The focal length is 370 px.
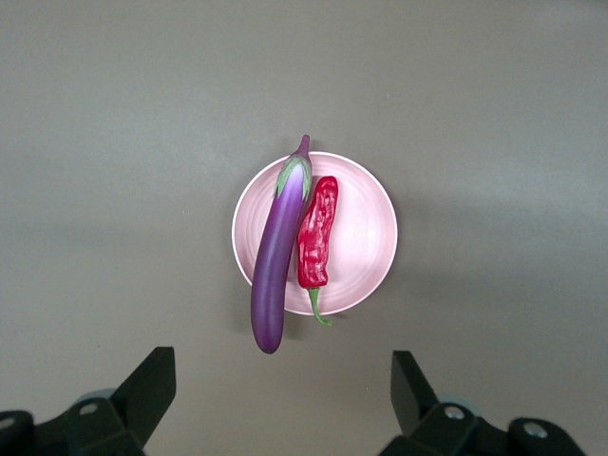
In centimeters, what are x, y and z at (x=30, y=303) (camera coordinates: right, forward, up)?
(-37.5, 49.5, -9.7)

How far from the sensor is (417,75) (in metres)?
0.44

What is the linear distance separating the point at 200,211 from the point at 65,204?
18.0 centimetres

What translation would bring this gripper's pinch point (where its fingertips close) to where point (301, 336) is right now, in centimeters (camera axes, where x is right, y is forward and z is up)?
(0.3, 32.3, -7.6)

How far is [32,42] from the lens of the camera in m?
0.45

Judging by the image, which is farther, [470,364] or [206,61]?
[470,364]

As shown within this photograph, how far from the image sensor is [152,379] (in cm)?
12.9

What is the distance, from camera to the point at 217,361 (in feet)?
1.63

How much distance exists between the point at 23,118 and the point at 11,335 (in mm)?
294

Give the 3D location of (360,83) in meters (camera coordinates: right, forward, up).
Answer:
(0.064, 0.441, 0.179)

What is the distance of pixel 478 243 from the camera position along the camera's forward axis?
0.46 m

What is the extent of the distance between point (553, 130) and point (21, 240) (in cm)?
69.0

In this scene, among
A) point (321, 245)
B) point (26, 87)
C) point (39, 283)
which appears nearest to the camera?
point (321, 245)

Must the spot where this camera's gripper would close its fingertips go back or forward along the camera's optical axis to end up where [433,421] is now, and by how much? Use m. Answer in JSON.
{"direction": "back", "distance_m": 0.063}

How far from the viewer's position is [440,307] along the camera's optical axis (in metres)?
0.47

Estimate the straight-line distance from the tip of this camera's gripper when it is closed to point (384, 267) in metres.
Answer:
0.30

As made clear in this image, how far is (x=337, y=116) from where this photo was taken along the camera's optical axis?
1.469 ft

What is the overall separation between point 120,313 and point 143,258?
3.29 inches

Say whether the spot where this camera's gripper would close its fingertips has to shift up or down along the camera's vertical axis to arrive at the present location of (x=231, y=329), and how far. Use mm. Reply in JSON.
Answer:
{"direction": "down", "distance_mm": 67}

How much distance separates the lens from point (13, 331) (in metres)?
0.50

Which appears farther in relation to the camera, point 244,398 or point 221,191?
point 244,398

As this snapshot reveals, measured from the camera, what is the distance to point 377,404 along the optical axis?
19.49 inches

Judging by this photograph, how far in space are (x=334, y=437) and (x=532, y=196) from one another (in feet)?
1.34

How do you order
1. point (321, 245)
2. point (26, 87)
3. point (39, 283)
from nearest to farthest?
point (321, 245)
point (26, 87)
point (39, 283)

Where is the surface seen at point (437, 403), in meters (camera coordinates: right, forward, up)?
(0.040, 0.113, -0.053)

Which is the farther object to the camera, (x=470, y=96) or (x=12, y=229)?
(x=12, y=229)

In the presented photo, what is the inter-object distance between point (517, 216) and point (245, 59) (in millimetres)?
385
